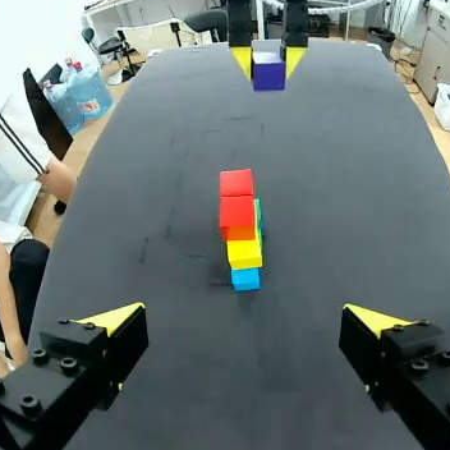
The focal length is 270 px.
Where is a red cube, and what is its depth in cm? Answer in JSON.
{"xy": [234, 182], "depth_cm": 25.6}
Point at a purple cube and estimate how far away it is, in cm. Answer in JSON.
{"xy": [269, 64], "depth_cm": 22.4}
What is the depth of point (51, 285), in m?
0.334
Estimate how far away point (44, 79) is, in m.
1.533
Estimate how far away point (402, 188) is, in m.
0.368
